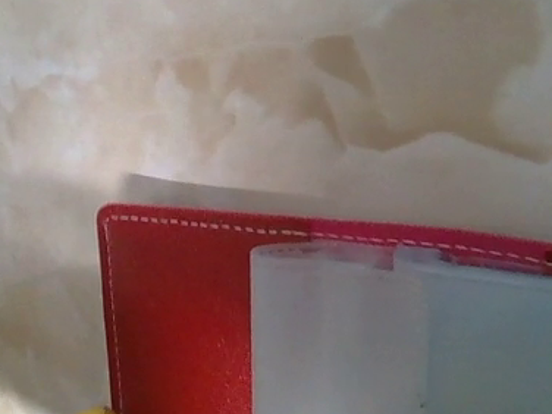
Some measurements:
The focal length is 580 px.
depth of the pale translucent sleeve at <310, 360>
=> 12.3cm
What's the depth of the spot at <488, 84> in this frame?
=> 9.5cm
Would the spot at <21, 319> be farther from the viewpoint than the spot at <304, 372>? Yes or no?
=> yes
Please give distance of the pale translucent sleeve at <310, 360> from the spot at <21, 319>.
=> 11.5cm
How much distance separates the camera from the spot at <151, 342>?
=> 15.2cm
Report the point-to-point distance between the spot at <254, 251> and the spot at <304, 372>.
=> 2.8cm
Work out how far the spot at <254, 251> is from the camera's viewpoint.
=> 12.6cm
